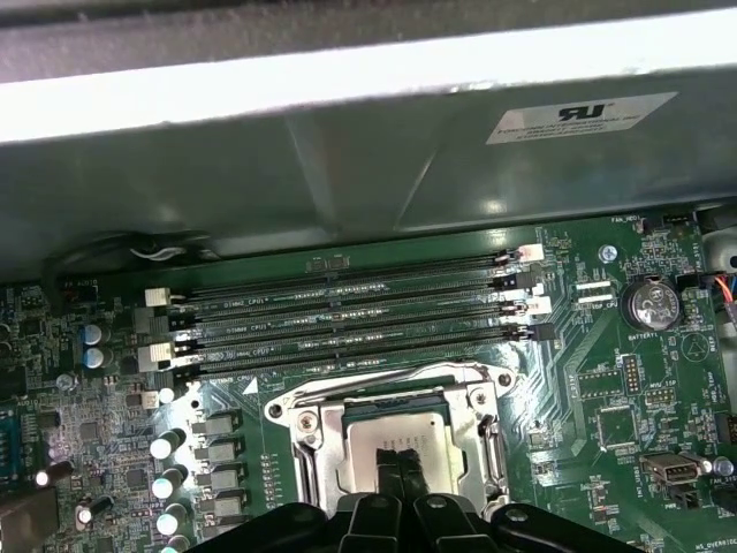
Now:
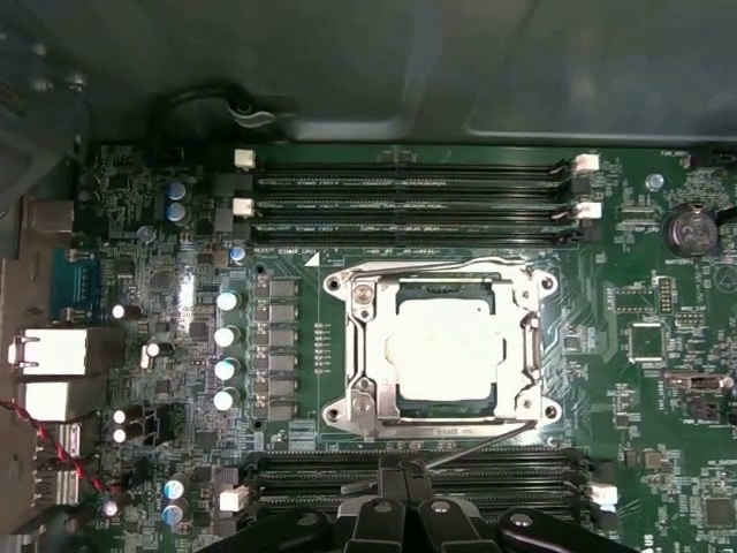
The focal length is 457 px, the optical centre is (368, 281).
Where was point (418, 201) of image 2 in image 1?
[356, 309]
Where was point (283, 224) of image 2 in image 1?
[214, 352]
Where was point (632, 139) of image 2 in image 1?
[579, 213]
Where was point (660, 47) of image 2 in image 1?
[582, 167]
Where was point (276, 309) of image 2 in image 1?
[216, 448]
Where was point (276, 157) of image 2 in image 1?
[198, 280]
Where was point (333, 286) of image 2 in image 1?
[275, 412]
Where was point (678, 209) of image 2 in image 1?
[636, 280]
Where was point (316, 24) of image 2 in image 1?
[188, 195]
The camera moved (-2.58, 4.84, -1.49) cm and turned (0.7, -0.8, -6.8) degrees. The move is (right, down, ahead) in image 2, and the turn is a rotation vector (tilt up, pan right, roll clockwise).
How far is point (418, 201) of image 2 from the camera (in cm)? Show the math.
In image 1: (356, 309)
Lens distortion: small
Corrected for the turn = (356, 309) rotated by (-0.7, 0.8, 6.8) degrees = (359, 313)
Shift in y = 313 - 201 = 112 px
Pixels from centre = 313 - 281 = 32 px
Depth = (focal length * move down - pixels from centre * move ahead) / shift = (457 * 4.84 - 32 * (-1.49)) / 112 = (2211.88 - (-47.68)) / 112 = 2259.56 / 112 = 20.2 cm
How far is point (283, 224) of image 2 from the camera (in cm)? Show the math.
In image 1: (214, 352)
Lens distortion: small
Corrected for the turn = (214, 352) rotated by (-0.7, 0.8, 6.8) degrees = (213, 339)
Shift in y = 339 - 224 = 115 px
Pixels from centre = 339 - 281 = 58 px
Depth = (focal length * move down - pixels from centre * move ahead) / shift = (457 * 4.84 - 58 * (-1.49)) / 115 = (2211.88 - (-86.42)) / 115 = 2298.3 / 115 = 20.0 cm
